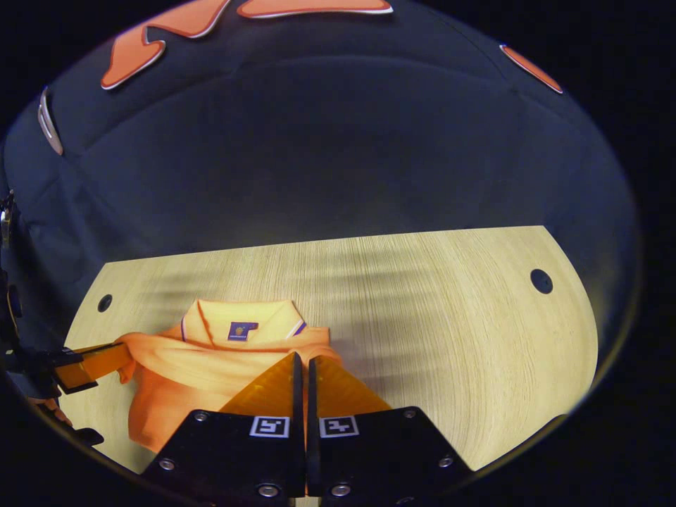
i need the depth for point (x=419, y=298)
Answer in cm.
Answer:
27.8
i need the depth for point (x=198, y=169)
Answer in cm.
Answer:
23.9
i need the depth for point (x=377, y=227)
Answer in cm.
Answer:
34.9
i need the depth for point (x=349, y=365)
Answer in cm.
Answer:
22.0
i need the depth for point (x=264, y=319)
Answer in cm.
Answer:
26.2
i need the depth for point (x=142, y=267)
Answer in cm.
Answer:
37.1
